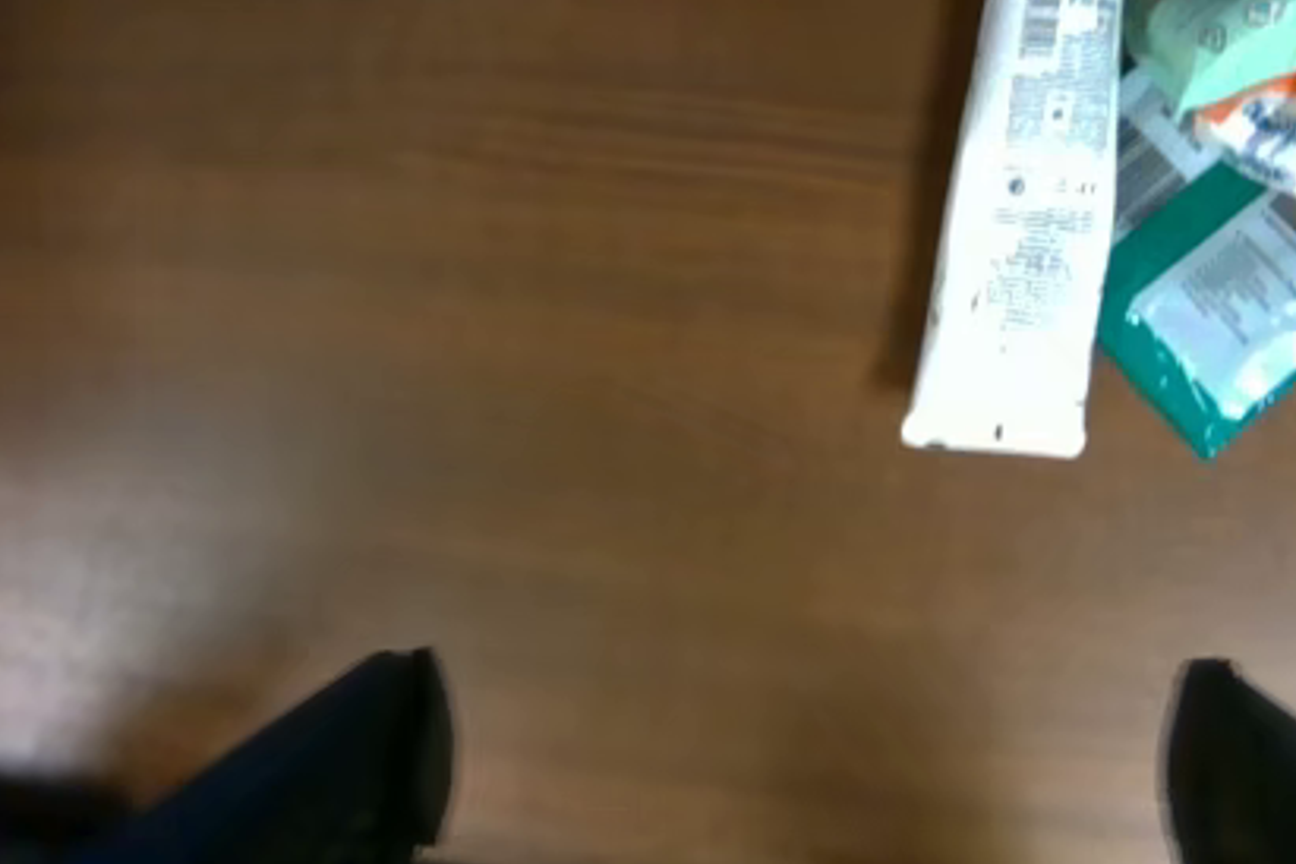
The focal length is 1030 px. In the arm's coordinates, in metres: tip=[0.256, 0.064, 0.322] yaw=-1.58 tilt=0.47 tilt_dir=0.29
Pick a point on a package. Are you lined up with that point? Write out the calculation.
Package: at (1253, 275)
Going straight down, the gripper lands at: (903, 441)
Offset right in the picture ≈ 0.132 m
Offset up in the picture ≈ 0.066 m
Picture right, in the arm's axes = (cos(yaw), sin(yaw)) = (cos(-1.58), sin(-1.58)) = (-0.009, -1.000)
Picture up, in the arm's axes = (-sin(yaw), cos(yaw)) = (1.000, -0.009)
Move = offset right * picture right + offset up * picture up = 0.132 * (-0.009, -1.000) + 0.066 * (1.000, -0.009) = (0.065, -0.133) m
Target = tip + move = (0.256, 0.064) + (0.065, -0.133) = (0.321, -0.069) m
Length of the move = sqrt(0.065^2 + (-0.133)^2) = 0.148 m
Lined up (within 0.02 m)? 0.148 >= 0.02, so no
